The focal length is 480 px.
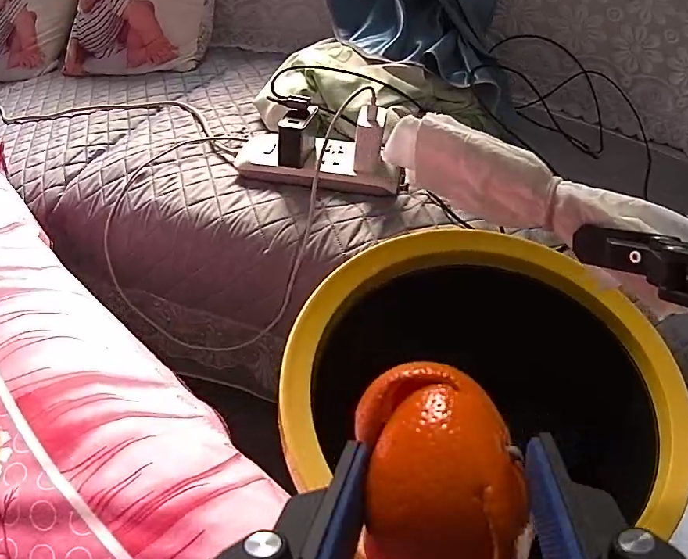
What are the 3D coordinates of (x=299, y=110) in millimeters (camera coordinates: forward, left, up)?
(543, 58, 198)

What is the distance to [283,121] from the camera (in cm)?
52.5

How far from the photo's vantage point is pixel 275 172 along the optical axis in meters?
0.563

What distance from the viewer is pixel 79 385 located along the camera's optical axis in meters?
0.247

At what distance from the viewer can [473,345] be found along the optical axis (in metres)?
0.396

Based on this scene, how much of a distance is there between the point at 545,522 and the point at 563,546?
15mm

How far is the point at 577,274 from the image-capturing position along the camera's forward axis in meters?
0.343

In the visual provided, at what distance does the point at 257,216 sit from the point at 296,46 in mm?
597

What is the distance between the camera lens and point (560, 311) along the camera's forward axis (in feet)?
1.162

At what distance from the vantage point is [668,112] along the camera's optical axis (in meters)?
0.756

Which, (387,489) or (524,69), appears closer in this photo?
(387,489)

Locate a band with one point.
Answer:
[495,170]

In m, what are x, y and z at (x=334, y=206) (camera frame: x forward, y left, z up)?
(0.544, 0.013, 0.083)

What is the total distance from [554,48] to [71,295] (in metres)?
0.876

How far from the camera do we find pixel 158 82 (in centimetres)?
83.9

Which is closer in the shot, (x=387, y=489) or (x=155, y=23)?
(x=387, y=489)

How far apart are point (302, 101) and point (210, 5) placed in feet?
1.879

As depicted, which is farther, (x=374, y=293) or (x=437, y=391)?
(x=374, y=293)
